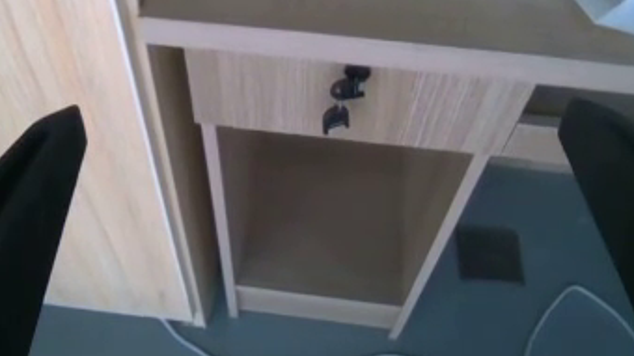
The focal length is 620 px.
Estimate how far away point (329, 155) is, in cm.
104.7
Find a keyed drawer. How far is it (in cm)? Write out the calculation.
Position in the image: (435, 110)
Endpoints: (191, 85), (517, 119)
Size in the image = √((517 - 191)² + (119 - 85)²) = 328 px
Real size ≈ 27.4 cm
Depth = focal length × real size / size in the image = 620 × 27.4 / 328 = 51.8 cm
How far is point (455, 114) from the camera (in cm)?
52.2
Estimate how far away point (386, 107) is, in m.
0.520
